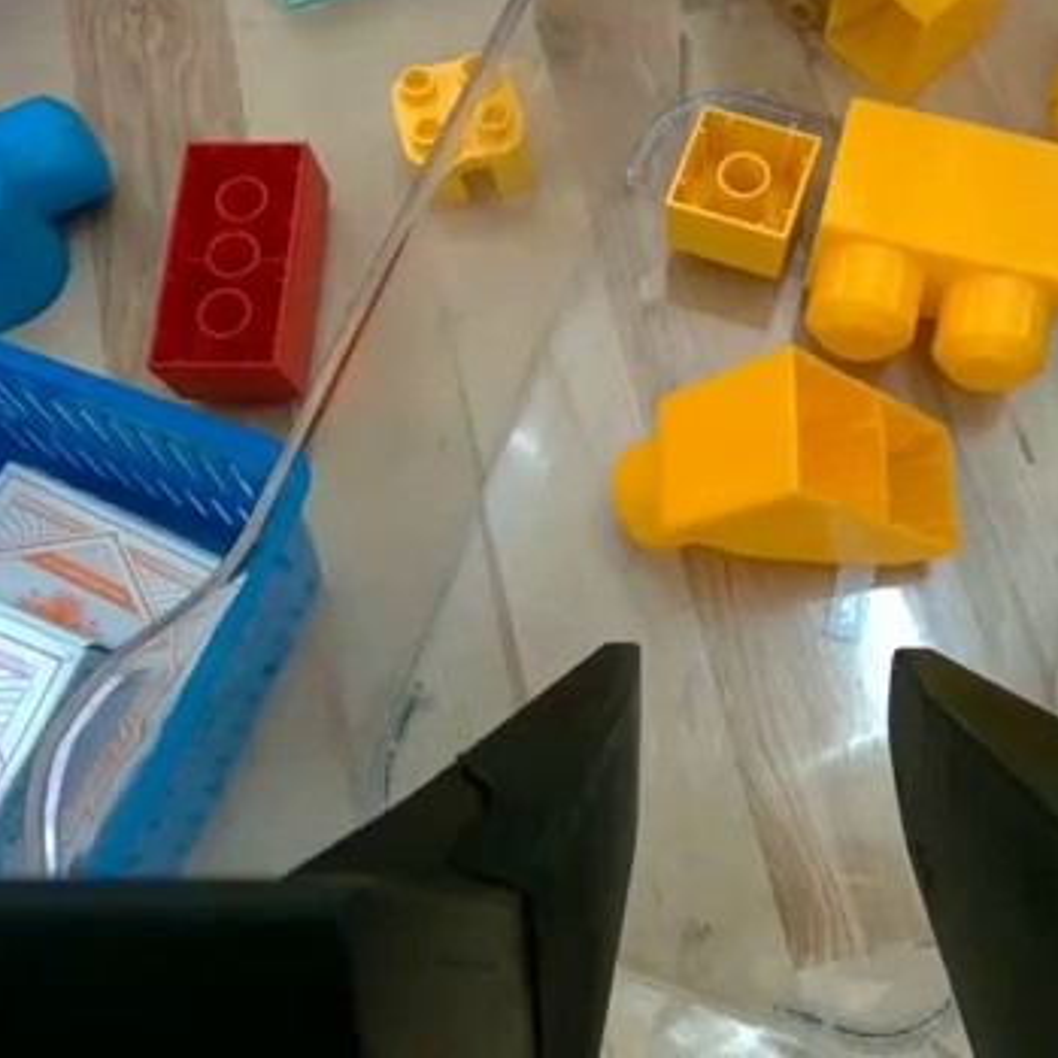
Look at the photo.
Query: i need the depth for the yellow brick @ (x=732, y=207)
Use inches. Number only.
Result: 9.8
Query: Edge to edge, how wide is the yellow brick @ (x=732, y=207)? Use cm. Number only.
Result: 3.3
